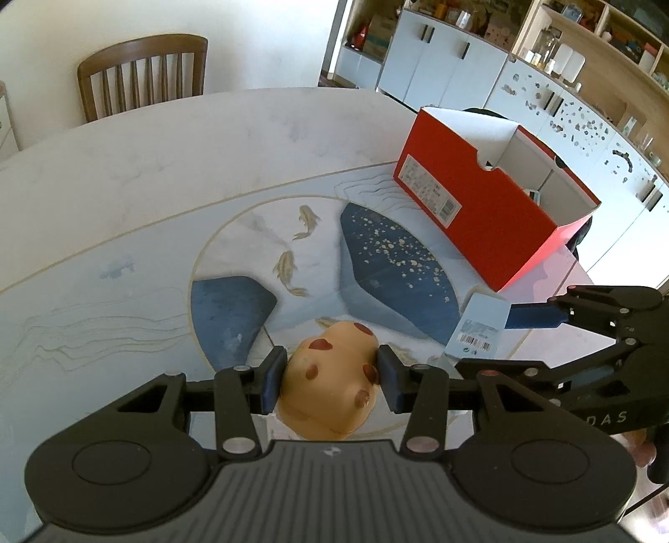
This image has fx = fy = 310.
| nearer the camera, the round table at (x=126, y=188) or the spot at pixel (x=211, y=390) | The spot at pixel (x=211, y=390). |
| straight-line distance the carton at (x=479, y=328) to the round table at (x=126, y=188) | 37 cm. |
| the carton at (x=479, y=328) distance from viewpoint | 18 cm. |
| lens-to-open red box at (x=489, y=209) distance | 29 cm. |
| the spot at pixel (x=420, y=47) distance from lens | 186 cm. |
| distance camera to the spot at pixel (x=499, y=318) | 19 cm. |
